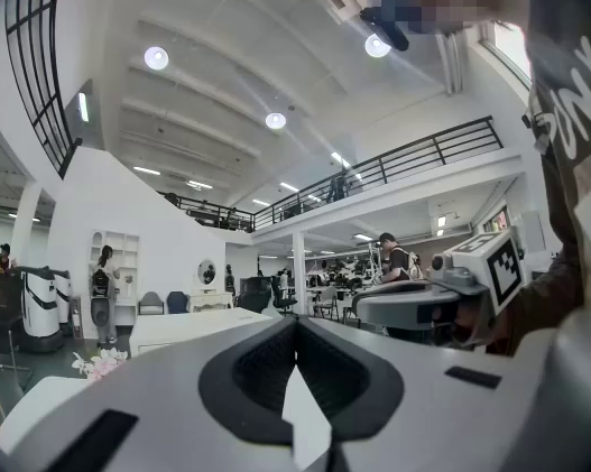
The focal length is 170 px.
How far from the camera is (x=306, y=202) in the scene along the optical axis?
5.475 meters

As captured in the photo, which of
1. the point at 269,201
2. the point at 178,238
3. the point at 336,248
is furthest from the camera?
the point at 269,201

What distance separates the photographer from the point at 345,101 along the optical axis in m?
4.130

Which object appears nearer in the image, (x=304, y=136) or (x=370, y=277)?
(x=370, y=277)

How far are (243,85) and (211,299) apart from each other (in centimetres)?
559.3

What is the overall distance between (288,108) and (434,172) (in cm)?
425.5

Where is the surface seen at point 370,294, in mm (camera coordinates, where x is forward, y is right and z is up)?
(196, 94, -73)

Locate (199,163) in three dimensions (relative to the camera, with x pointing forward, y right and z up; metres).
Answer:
(6.268, -4.075, 3.107)

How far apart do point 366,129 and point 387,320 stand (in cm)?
555.4

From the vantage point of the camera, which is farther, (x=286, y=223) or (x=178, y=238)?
(x=286, y=223)

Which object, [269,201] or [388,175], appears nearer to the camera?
[388,175]

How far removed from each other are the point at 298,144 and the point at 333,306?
17.839ft

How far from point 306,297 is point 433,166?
4.449 meters

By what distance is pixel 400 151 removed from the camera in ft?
11.142

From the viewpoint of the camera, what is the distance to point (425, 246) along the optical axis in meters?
6.282

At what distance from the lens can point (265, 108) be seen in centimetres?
438.7

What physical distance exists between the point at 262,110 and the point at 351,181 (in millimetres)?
3500

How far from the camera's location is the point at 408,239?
647.8cm

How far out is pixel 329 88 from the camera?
3.829m

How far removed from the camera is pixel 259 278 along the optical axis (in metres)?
1.691

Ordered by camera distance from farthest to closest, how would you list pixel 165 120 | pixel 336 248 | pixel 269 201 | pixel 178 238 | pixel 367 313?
1. pixel 269 201
2. pixel 336 248
3. pixel 165 120
4. pixel 178 238
5. pixel 367 313

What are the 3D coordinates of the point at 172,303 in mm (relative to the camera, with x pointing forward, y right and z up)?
(2852, -2505, -1377)

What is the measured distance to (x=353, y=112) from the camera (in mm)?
4270
